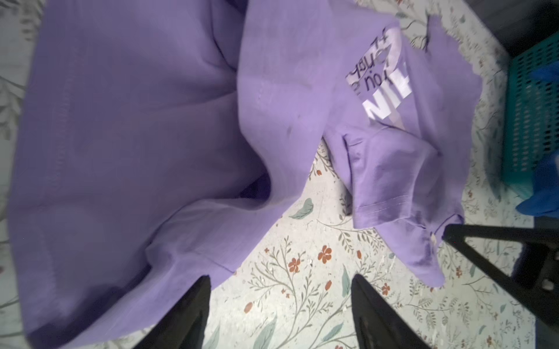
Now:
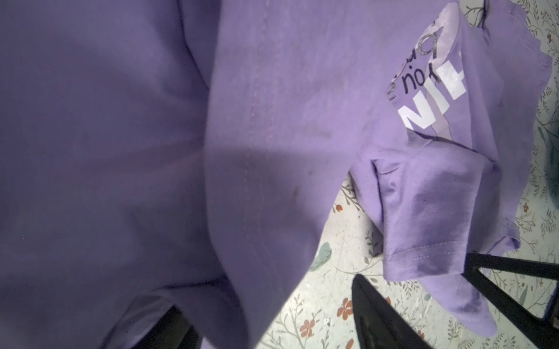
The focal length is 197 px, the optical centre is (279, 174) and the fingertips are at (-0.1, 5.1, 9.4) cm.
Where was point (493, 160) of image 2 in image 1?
[438, 148]
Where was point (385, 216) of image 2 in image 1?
[353, 178]
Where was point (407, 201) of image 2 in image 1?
[370, 169]
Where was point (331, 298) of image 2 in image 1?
[313, 243]
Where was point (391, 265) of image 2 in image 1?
[358, 215]
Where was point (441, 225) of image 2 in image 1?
[395, 185]
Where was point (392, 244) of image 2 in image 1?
[358, 199]
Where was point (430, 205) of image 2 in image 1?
[387, 173]
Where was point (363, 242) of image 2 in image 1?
[338, 202]
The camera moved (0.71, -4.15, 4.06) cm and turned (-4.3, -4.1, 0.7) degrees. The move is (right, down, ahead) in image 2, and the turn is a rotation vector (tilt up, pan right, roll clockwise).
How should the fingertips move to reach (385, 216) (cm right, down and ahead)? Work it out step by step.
In image 1: (353, 178)
Lens distortion: small
Without the rotation = (353, 178) rotated by (4.3, 4.1, -0.7) degrees = (370, 162)
Parallax in y = 162 - 216 = -54 px
Pixels from centre = 162 - 174 = -12 px
Depth = (focal length · move down - pixels from centre · move ahead) / parallax = (197 · (-4.15) - (-12) · 4.06) / (-54) = (-817.55 - (-48.72)) / (-54) = -768.83 / (-54) = 14.2 cm
Right of the camera ≈ 7.6 cm
Down from the camera ≈ 2.8 cm
Offset = (right, down, depth) - fingertips = (7.6, 2.8, 14.2) - (-0.1, 5.1, 9.4) = (7.7, -2.3, 4.8) cm
Between the fingers? no
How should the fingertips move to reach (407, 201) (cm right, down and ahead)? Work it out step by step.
In image 1: (370, 169)
Lens distortion: small
Without the rotation = (370, 169) rotated by (4.3, 4.1, -0.7) degrees = (388, 152)
Parallax in y = 152 - 201 = -49 px
Pixels from centre = 152 - 174 = -22 px
Depth = (focal length · move down - pixels from centre · move ahead) / parallax = (197 · (-4.15) - (-22) · 4.06) / (-49) = (-817.55 - (-89.32)) / (-49) = -728.23 / (-49) = 14.9 cm
Right of the camera = (x - centre x) · depth / focal length = (407 - 279) · 14.9 / 197 = 9.7 cm
Down from the camera = (y - centre y) · depth / focal length = (201 - 174) · 14.9 / 197 = 2.0 cm
Offset = (right, down, depth) - fingertips = (9.7, 2.0, 14.9) - (-0.1, 5.1, 9.4) = (9.8, -3.1, 5.5) cm
Between the fingers? no
